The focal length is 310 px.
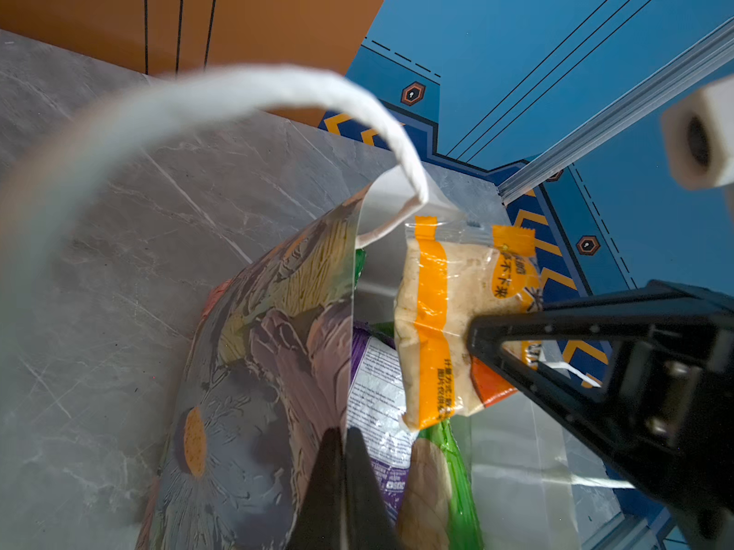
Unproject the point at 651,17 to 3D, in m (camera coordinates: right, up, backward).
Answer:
(0.466, 0.397, -0.539)

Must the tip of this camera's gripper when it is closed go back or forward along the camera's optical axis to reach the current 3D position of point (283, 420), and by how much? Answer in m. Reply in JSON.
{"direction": "forward", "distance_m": 0.017}

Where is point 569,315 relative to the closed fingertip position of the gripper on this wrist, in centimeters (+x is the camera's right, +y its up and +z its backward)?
(8.9, 3.4, -3.7)

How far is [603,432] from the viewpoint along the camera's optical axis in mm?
126

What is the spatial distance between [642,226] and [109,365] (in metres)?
0.931

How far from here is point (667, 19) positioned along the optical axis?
0.550 metres

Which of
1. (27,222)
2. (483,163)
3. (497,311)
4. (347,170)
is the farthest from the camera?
(483,163)

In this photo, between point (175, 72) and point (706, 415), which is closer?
point (706, 415)

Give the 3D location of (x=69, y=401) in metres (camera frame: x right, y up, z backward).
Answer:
(-0.261, -0.104, -0.251)

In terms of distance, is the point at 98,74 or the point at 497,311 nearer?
the point at 497,311

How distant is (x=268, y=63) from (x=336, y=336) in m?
0.500

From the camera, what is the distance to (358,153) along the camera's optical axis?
23.30 inches

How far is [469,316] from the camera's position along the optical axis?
15.2 cm

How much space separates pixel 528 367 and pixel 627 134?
0.819 meters

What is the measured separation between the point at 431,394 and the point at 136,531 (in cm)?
28.8

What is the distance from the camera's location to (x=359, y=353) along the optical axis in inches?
7.70

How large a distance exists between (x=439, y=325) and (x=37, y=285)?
361 millimetres

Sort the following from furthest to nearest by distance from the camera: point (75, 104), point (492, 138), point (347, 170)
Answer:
point (492, 138) > point (347, 170) > point (75, 104)

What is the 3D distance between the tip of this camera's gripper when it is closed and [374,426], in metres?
0.105

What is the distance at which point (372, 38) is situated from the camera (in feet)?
1.503

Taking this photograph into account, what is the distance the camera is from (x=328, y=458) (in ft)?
0.260

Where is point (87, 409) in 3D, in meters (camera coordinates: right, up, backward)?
(-0.248, -0.112, -0.256)

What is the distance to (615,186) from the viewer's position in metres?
0.728

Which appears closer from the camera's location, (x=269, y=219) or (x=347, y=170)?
(x=269, y=219)

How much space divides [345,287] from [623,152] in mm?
879

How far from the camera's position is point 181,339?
0.316 metres

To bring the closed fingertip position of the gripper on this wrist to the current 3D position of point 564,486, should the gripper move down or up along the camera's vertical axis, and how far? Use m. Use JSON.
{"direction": "down", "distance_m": 0.071}
